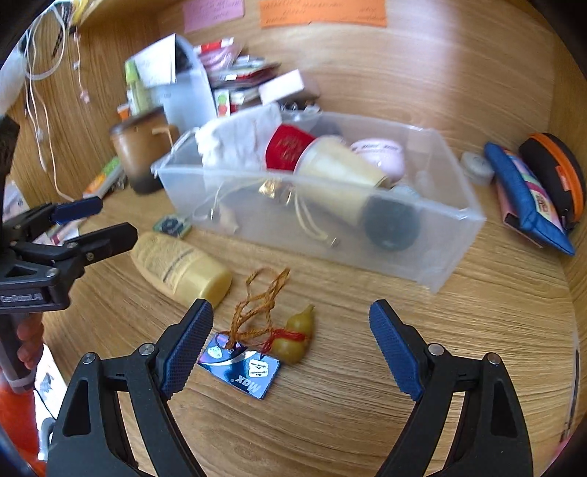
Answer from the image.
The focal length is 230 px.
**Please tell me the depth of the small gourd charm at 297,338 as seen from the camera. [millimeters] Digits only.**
123

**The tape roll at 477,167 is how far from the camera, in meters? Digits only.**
0.244

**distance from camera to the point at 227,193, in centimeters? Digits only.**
16.1

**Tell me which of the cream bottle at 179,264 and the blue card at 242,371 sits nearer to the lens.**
blue card

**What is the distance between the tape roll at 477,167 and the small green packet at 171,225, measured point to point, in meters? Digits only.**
0.421

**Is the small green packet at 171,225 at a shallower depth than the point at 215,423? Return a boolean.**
False

